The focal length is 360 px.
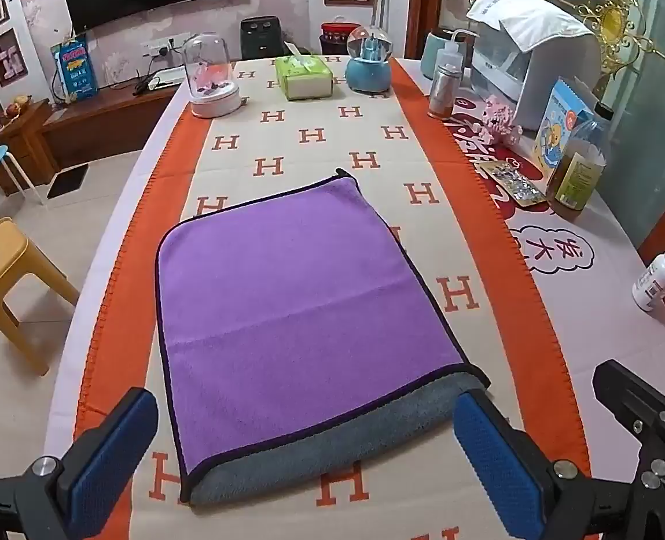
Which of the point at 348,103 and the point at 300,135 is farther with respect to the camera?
the point at 348,103

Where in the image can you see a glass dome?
(211, 78)

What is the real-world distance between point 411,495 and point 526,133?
0.74 meters

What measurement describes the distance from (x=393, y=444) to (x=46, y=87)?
9.164 ft

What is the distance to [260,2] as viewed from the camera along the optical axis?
1.65 meters

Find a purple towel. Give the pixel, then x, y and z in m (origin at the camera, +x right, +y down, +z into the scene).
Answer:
[292, 304], at (-0.042, 0.036, 0.372)

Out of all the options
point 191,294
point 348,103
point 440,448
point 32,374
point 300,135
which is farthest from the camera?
point 32,374

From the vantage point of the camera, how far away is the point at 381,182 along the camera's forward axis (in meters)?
0.51

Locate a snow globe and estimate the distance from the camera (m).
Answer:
[368, 64], 0.671 m

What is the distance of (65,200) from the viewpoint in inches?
64.92

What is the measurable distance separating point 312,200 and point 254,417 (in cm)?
29.2

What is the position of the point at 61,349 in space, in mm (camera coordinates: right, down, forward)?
(-1066, 302, 1081)

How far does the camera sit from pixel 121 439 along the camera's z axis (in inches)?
3.03

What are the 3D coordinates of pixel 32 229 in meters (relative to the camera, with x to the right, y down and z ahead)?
(-1.720, -0.272, 1.509)

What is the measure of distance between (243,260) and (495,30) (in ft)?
2.35

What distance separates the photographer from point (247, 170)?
0.52 meters

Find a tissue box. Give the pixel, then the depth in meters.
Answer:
(304, 75), 0.645 meters

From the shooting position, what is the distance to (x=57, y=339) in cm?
110.6

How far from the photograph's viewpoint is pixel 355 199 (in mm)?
471

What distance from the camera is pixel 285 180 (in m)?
0.51

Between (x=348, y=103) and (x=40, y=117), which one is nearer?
(x=348, y=103)
